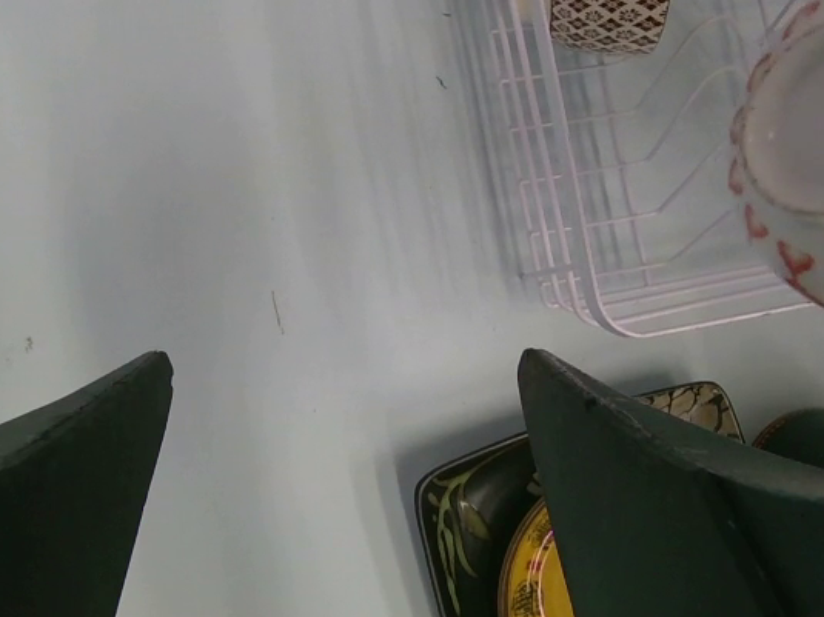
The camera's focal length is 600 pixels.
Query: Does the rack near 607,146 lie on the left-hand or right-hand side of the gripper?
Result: right
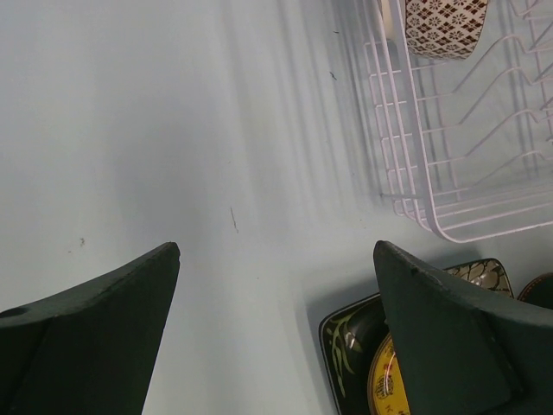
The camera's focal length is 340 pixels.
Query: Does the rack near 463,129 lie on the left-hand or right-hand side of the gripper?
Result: right
